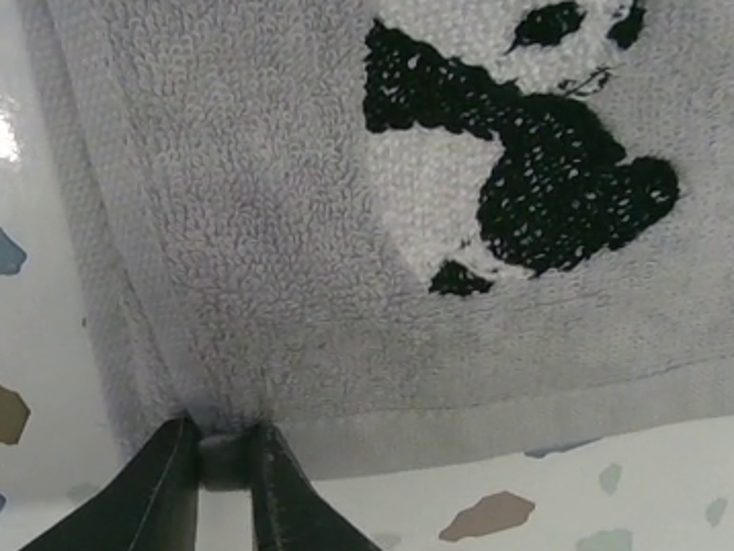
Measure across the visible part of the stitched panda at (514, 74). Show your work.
Physical size ≈ 4.1 cm
Edge pixels: (366, 97), (615, 59)
Apparent size = √((615 − 366)² + (97 − 59)²) = 252 px
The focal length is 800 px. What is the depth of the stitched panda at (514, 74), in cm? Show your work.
Depth = focal length × physical size / apparent size = 800 × 4.1 / 252 = 13.0 cm
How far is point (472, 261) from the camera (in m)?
0.14
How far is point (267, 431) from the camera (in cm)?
13.8
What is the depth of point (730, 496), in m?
0.18
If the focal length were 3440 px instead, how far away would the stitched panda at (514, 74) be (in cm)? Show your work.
Depth = focal length × physical size / apparent size = 3440 × 4.1 / 252 = 56.0 cm
